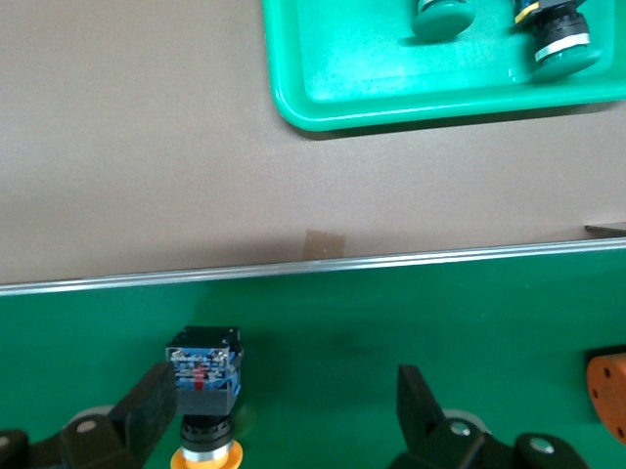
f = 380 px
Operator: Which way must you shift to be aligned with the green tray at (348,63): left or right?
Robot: Looks like right.
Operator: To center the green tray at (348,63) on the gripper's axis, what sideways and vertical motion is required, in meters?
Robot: You'd move 0.035 m right and 0.168 m up.
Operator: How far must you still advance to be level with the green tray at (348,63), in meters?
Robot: 0.119 m ahead.
